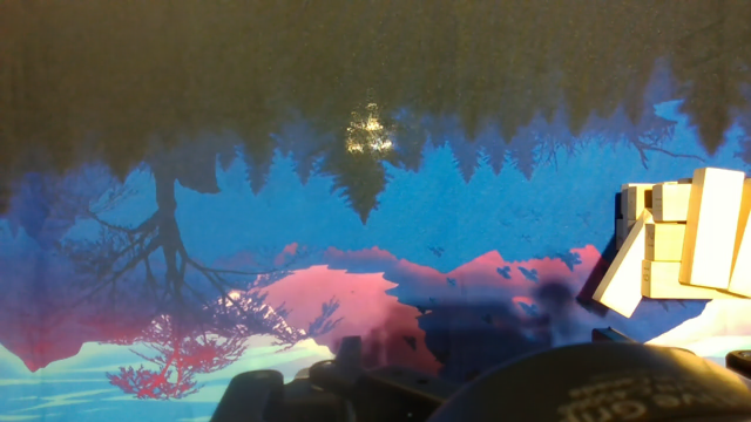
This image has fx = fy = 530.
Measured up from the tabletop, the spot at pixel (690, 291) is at 3.0 in.
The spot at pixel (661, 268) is 2.9 in above the tabletop.
